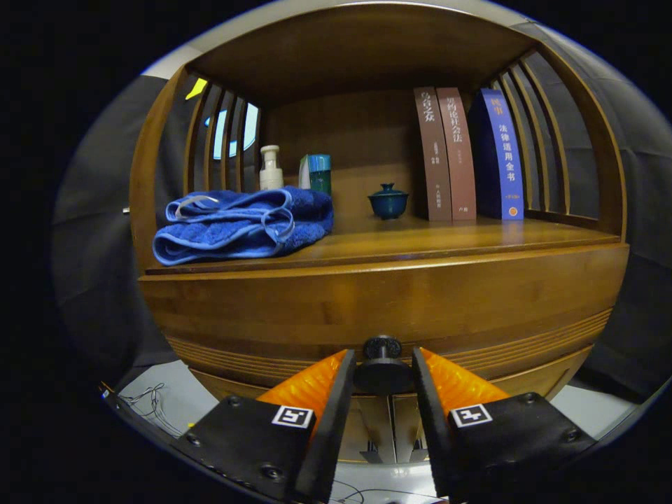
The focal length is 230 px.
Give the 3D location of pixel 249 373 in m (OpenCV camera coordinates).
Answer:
(-0.087, 0.124, 0.174)

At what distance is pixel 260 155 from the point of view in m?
0.484

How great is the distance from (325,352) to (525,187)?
1.318 ft

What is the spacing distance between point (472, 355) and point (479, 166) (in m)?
0.374

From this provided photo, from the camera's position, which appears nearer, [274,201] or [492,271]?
[492,271]

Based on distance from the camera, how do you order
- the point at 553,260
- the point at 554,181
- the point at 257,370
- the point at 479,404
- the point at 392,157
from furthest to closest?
the point at 392,157 → the point at 554,181 → the point at 257,370 → the point at 553,260 → the point at 479,404

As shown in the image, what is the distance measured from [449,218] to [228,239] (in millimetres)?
292

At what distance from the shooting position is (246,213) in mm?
193

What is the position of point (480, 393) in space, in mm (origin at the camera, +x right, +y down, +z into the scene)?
(58, 71, 65)

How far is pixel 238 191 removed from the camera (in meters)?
0.420

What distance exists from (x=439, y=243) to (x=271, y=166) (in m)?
0.349

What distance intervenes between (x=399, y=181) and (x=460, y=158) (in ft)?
0.613

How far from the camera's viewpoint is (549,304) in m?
0.113

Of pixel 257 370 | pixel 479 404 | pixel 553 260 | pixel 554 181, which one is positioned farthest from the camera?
pixel 554 181

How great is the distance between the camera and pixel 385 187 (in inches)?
14.73

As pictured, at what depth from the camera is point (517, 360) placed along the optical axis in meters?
0.126

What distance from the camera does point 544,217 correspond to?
0.774 ft

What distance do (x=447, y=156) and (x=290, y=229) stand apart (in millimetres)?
268

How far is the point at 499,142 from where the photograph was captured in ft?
0.792

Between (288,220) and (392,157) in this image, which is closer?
(288,220)

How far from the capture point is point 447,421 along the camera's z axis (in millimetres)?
53

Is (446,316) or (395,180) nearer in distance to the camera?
(446,316)

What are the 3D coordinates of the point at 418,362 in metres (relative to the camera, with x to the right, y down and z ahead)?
(0.044, 0.072, 0.109)
